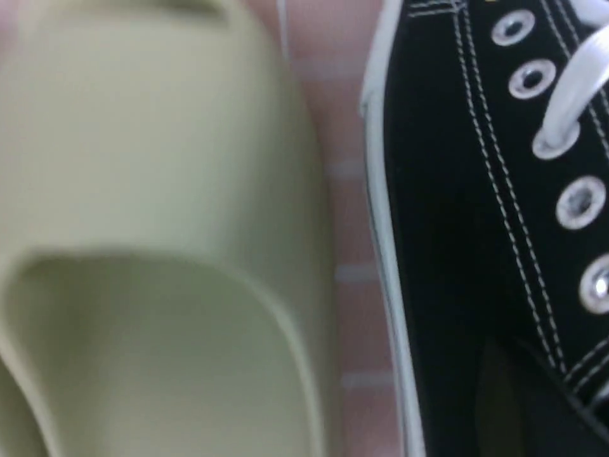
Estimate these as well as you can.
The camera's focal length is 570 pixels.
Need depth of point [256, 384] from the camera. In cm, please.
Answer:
21 centimetres
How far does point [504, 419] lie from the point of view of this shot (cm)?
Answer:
10 centimetres
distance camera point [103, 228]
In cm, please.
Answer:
16 centimetres
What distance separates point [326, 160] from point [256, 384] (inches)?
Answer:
4 inches
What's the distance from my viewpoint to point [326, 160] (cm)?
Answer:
24 centimetres
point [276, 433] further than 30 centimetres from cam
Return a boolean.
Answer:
false
